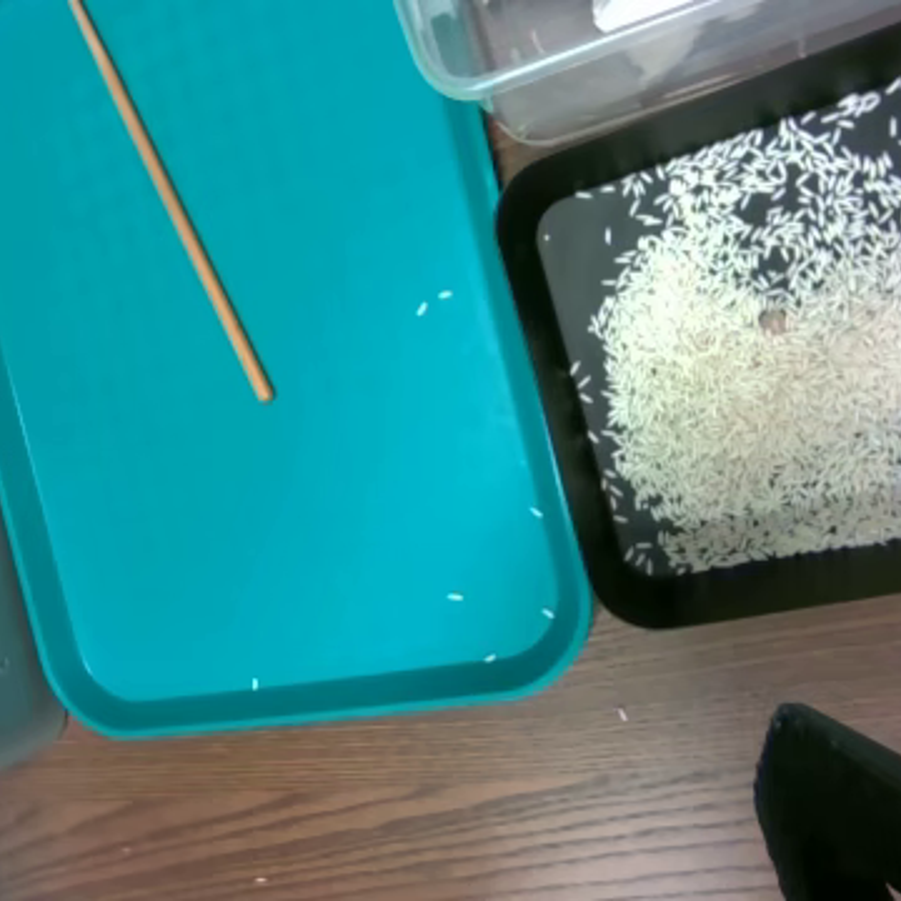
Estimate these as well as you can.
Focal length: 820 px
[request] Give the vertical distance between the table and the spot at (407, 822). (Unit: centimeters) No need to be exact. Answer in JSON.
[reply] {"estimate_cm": 0}
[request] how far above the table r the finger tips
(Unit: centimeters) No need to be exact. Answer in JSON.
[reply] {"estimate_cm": 27}
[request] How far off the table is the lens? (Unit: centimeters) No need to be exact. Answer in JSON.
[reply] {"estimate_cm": 35}
